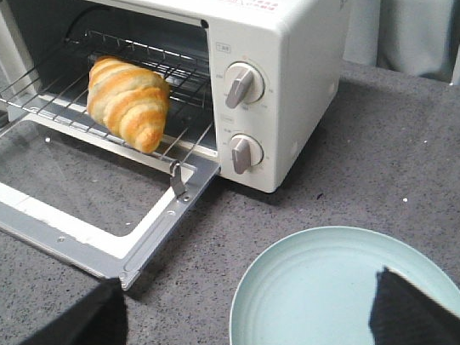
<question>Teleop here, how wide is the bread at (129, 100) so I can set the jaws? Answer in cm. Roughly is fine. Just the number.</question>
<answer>8</answer>
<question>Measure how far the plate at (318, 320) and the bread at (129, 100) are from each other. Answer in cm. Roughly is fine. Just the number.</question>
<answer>26</answer>
